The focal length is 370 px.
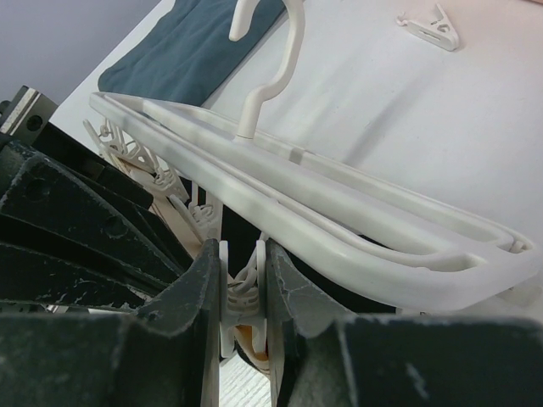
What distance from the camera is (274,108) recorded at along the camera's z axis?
391mm

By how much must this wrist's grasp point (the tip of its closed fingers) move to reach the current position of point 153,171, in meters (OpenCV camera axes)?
(-0.063, -0.037, 0.078)

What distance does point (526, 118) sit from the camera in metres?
0.282

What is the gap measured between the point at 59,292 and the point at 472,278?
5.65 inches

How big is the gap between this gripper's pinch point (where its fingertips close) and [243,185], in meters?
0.025

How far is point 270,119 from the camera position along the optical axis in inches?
15.19

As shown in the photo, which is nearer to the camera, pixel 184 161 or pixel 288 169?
pixel 184 161

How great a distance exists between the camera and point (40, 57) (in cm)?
60.8

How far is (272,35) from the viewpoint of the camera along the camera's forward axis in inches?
17.44

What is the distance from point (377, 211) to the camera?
0.176 metres

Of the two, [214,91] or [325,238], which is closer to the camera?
[325,238]

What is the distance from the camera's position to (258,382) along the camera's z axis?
10.81 inches

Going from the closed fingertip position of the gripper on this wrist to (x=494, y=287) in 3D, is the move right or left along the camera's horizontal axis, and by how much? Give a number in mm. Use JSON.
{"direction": "right", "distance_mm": 89}

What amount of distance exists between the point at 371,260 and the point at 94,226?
9.7 cm

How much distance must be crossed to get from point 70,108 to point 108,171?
19.82 inches

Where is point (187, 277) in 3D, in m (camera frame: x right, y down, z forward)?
(-0.023, 0.020, 0.099)

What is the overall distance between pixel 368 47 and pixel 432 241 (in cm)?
28.1

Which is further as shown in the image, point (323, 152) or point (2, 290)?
point (323, 152)

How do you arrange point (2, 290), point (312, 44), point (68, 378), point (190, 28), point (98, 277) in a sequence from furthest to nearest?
1. point (190, 28)
2. point (312, 44)
3. point (98, 277)
4. point (2, 290)
5. point (68, 378)

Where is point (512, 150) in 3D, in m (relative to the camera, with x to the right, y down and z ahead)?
(0.174, -0.038, 0.276)

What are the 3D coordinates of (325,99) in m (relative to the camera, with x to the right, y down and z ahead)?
(0.053, -0.103, 0.368)

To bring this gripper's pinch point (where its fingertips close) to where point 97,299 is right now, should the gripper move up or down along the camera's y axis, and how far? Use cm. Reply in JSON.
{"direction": "down", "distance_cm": 2.0}

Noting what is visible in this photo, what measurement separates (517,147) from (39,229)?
30.4 cm

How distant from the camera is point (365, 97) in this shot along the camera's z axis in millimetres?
349

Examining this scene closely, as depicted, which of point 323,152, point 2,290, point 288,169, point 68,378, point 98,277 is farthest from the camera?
point 323,152

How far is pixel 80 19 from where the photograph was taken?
0.615m
